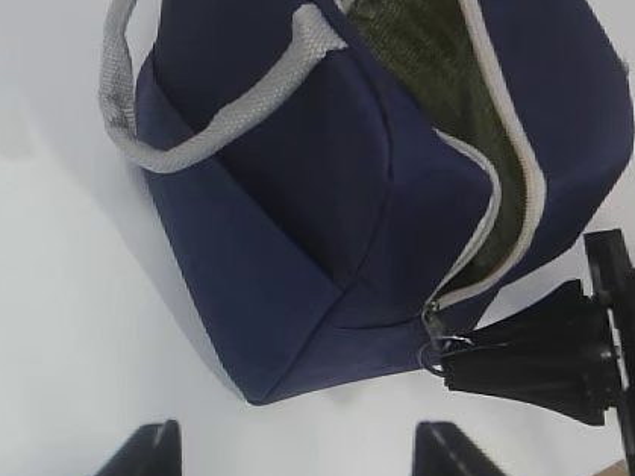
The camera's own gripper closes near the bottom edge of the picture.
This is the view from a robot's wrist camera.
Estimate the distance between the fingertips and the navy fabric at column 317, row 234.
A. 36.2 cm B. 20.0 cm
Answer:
B
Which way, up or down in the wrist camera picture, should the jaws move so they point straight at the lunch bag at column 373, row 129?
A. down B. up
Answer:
B
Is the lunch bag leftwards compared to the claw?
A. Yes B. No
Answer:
B
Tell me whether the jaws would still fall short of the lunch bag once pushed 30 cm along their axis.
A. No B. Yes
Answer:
A
